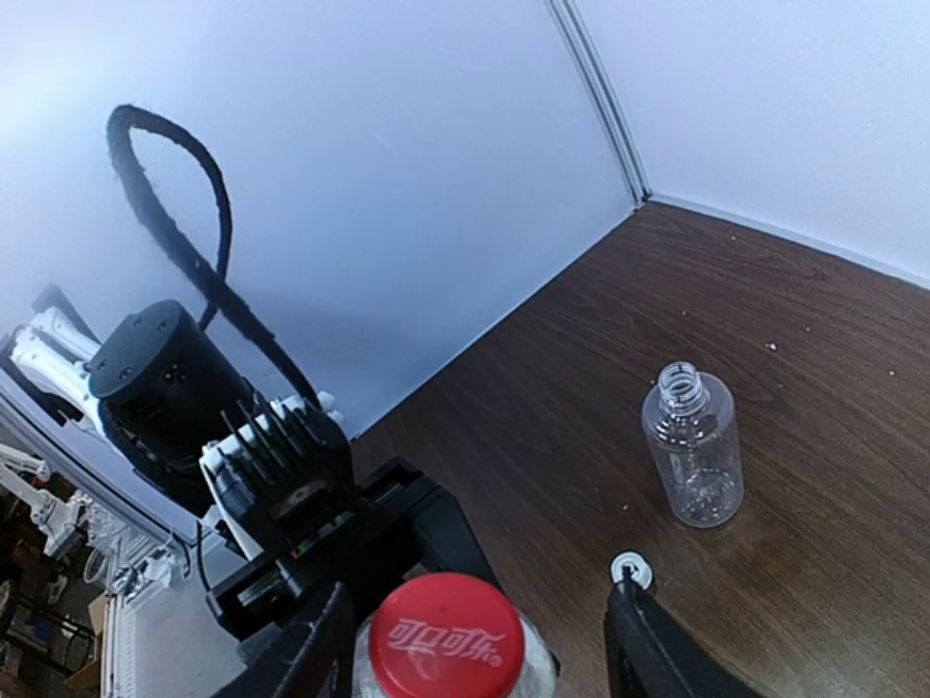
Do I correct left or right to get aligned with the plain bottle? right
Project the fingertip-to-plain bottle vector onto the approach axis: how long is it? about 7.4 in
